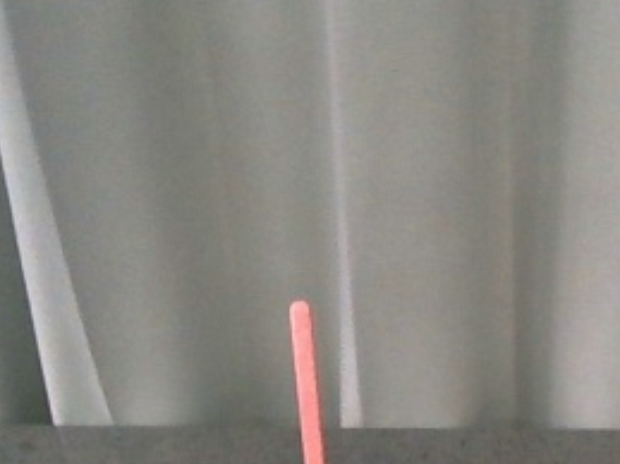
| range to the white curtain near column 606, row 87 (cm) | 52.1 |
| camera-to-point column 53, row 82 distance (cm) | 56.4 |
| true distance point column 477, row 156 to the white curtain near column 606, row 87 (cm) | 8.2 |
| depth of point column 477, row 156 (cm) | 55.3 |
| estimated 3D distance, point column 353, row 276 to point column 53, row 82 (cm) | 19.7 |
